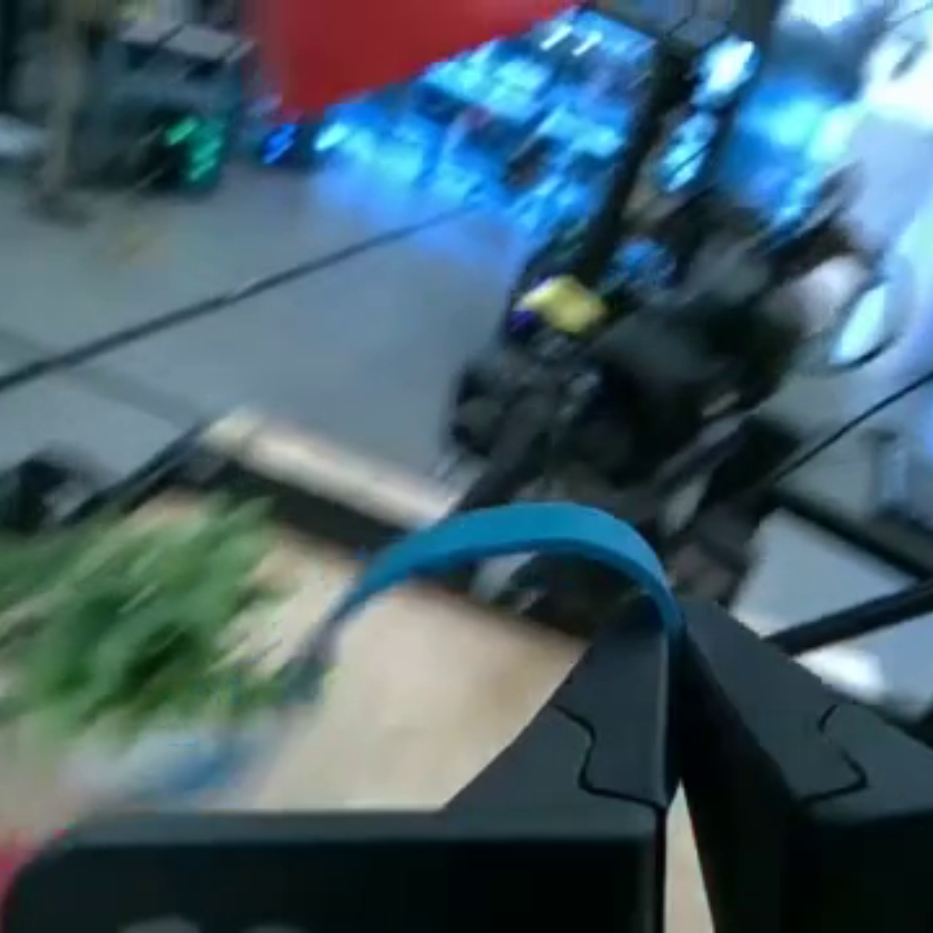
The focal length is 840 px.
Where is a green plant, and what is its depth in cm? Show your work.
Position in the image: (102, 631)
Opposite edges: (79, 525), (111, 733)
Apparent size = √((111 − 79)² + (733 − 525)²) = 210 px
Physical size ≈ 10.0 cm
Distance = focal length × physical size / apparent size = 840 × 10.0 / 210 = 40.0 cm
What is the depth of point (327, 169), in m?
5.601
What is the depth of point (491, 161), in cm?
493.2
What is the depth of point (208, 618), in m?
0.380
